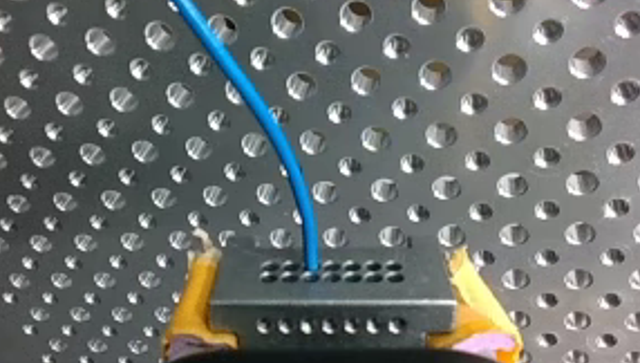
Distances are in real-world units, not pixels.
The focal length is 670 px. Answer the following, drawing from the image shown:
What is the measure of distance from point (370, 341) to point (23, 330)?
244 mm

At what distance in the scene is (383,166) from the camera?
0.709 feet

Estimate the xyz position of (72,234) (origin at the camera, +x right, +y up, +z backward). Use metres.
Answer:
(-0.096, -0.020, -0.262)

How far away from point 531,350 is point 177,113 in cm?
15.6

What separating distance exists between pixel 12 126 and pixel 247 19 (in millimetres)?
99

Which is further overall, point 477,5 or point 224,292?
point 477,5

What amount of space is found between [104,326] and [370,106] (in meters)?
0.165

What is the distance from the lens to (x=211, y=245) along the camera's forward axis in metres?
0.252

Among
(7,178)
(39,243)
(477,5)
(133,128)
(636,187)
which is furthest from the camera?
(39,243)

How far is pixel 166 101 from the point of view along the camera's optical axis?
217mm

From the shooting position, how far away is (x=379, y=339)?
0.113 m

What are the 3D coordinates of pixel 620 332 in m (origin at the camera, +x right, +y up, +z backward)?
(0.107, -0.054, -0.240)

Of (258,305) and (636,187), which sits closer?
(258,305)

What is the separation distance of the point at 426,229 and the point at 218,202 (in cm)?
7.4

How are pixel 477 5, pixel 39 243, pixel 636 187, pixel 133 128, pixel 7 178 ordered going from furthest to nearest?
pixel 39 243, pixel 7 178, pixel 133 128, pixel 636 187, pixel 477 5

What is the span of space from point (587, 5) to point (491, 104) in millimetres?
37

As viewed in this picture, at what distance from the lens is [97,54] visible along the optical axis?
21.1 centimetres

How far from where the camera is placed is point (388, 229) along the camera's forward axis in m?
0.234

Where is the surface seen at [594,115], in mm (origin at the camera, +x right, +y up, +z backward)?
(79, 19, -194)

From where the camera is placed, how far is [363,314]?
0.111 metres

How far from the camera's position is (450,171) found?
0.212m

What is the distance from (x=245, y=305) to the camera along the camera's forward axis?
0.363ft

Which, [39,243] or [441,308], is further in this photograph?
[39,243]
